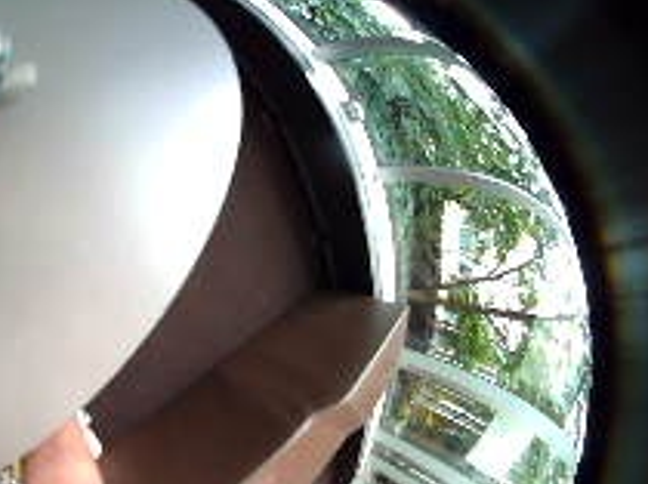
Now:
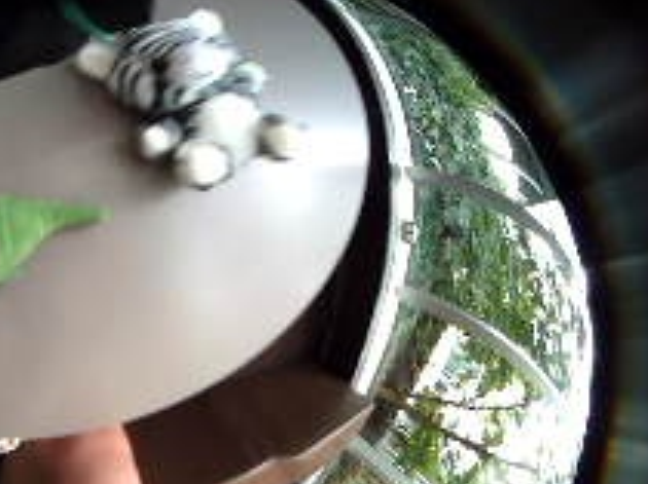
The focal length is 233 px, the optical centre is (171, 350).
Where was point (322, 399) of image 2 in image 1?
[348, 326]
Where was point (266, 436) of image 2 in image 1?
[299, 391]
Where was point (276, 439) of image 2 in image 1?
[310, 392]
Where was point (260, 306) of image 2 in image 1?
[130, 226]
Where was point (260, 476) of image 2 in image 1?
[305, 440]
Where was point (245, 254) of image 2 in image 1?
[58, 175]
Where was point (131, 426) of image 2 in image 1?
[149, 434]
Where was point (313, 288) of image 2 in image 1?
[217, 173]
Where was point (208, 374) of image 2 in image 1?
[104, 350]
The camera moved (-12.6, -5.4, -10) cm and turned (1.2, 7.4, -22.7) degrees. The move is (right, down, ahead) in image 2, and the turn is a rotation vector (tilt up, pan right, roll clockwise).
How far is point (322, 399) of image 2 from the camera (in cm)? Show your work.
Same point in image 1: (348, 326)
Lens distortion: too large to triangulate
Depth ~ 88.8 cm
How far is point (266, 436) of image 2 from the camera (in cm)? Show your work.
Same point in image 1: (299, 391)
Lens distortion: too large to triangulate
Depth ~ 74.6 cm
